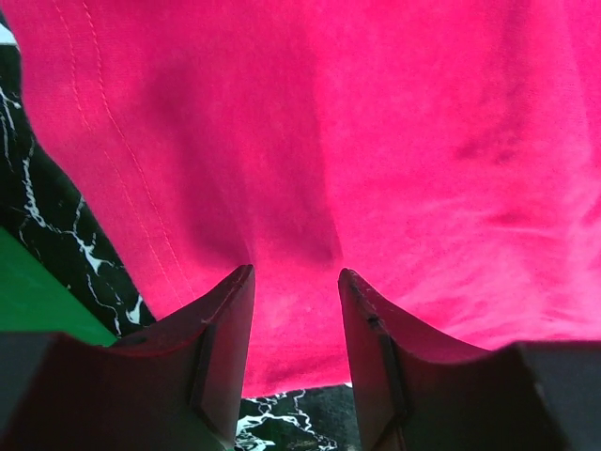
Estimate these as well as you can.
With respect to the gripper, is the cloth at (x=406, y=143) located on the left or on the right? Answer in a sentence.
I'd say right.
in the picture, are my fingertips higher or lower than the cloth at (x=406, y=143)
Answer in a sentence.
In the picture, the fingertips appear lower than the cloth at (x=406, y=143).
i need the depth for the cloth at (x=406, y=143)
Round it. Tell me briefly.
About 13 centimeters.
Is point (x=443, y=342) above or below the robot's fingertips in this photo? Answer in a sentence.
In the photo, point (x=443, y=342) is below the robot's fingertips.
